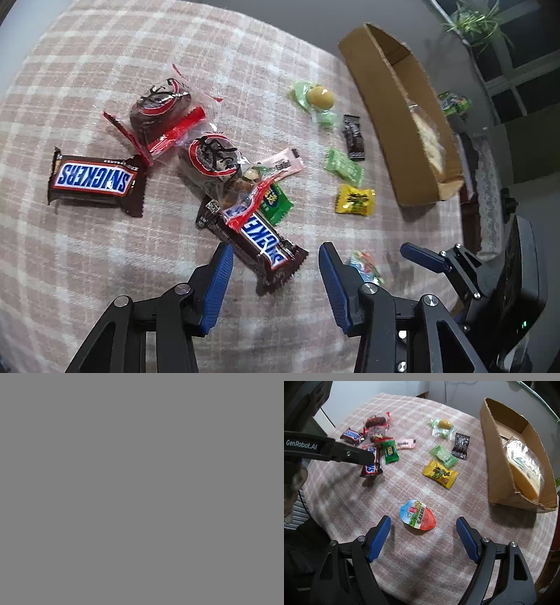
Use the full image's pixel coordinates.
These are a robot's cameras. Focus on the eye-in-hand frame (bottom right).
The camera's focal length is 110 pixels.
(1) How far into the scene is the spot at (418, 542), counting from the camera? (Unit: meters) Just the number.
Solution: 0.130
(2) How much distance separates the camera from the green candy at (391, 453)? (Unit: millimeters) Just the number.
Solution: 168
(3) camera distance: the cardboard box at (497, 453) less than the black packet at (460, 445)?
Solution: yes
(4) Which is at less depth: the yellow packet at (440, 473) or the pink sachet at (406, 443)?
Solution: yellow packet
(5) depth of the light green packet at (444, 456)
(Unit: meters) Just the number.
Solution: 0.164
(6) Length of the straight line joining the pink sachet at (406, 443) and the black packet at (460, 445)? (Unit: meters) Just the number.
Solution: 0.097
